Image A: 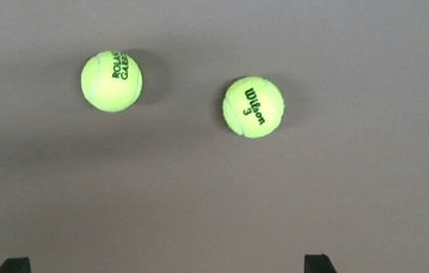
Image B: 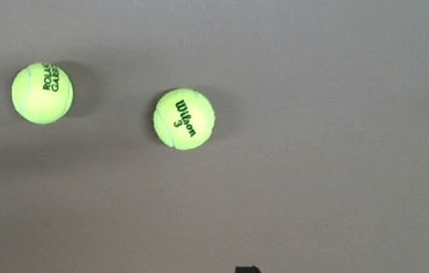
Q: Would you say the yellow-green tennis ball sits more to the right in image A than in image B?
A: yes
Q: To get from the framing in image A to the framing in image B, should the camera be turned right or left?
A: right
